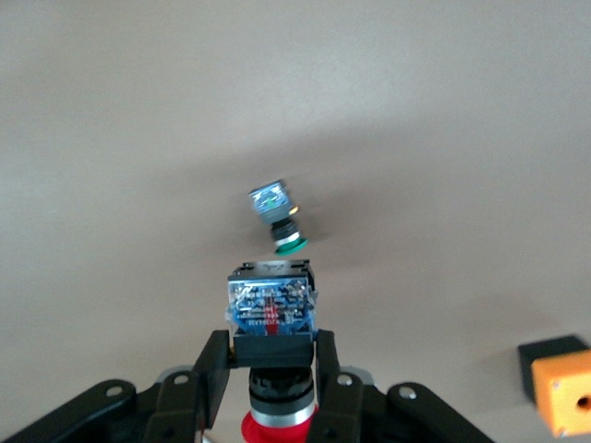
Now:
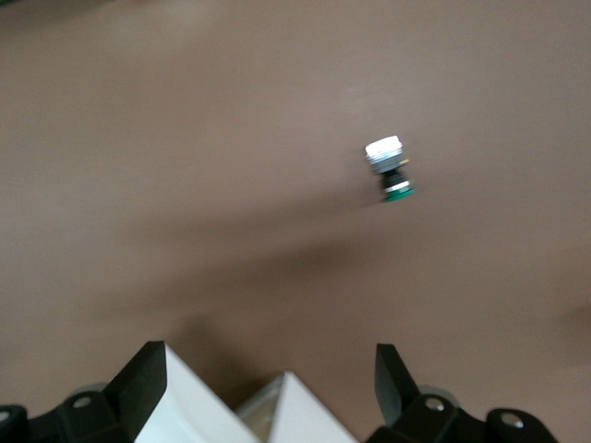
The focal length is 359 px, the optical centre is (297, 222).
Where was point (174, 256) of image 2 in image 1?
[47, 310]
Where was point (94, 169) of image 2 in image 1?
out of view
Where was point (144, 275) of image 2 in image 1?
[15, 331]
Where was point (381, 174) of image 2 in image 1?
[270, 225]
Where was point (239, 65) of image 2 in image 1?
[95, 94]
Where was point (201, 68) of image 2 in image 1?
[49, 96]
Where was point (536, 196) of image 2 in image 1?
[444, 243]
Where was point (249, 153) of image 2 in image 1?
[120, 197]
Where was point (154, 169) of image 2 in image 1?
[9, 215]
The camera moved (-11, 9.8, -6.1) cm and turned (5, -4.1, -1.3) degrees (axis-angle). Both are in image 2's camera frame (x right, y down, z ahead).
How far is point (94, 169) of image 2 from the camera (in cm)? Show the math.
In image 1: out of view, so can't triangulate
Depth ≈ 51.6 cm
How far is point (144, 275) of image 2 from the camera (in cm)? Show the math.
In image 1: (15, 331)
Lens distortion: small
With the camera's turn undone = (15, 331) rotated by (-5, 4.1, 1.3) degrees = (44, 353)
Disparity in x = 44 − 144 = -100 px
Pixels from centre = 44 − 297 = -253 px
Depth = (focal length × move right − pixels from centre × move ahead) ÷ disparity = (359 × (-11) − (-253) × (-6.1)) ÷ (-100) = (-3949 − 1543.3) ÷ (-100) = -5492.3 ÷ (-100) = 54.9 cm
